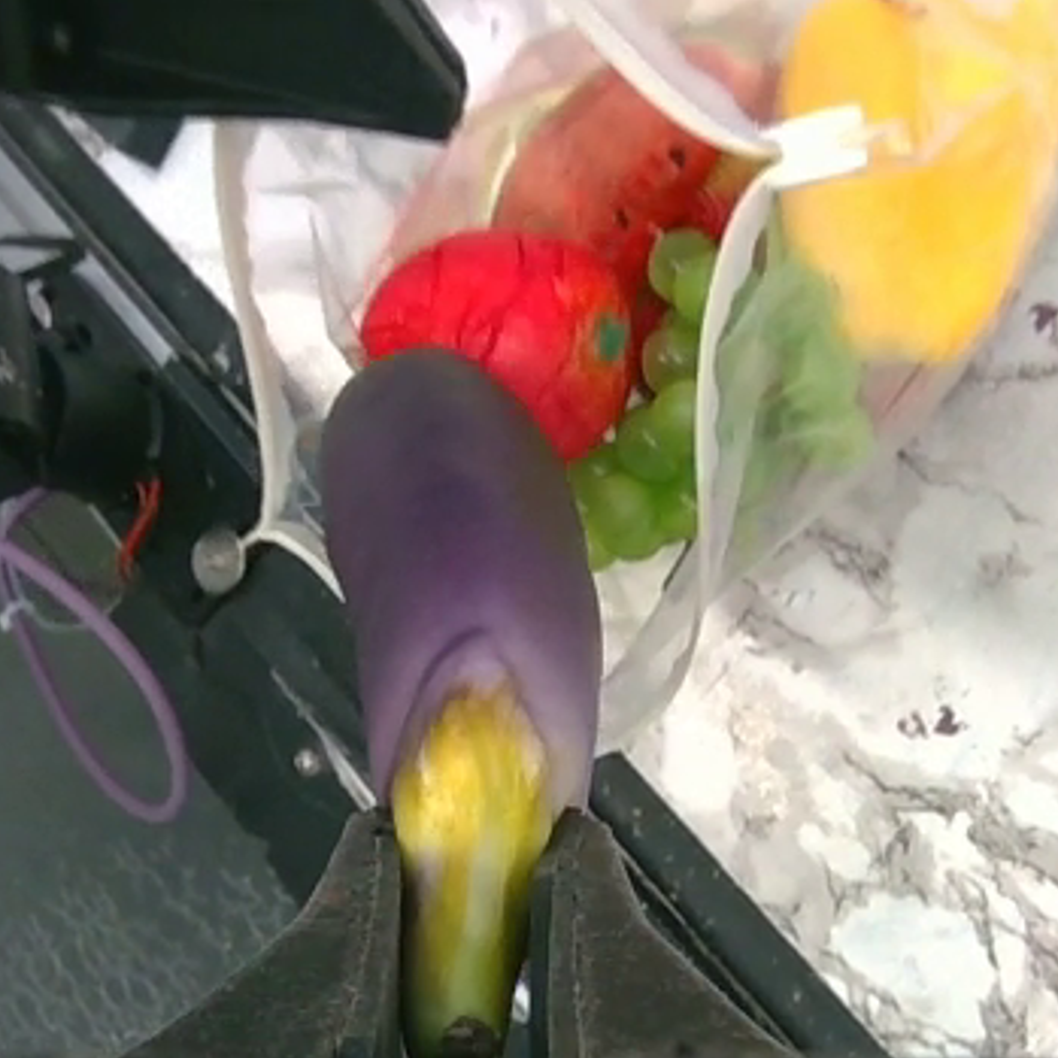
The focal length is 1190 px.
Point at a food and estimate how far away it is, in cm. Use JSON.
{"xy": [522, 304], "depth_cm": 28.7}
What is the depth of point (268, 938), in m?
0.525
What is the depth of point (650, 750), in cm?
44.5
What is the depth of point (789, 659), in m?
0.422
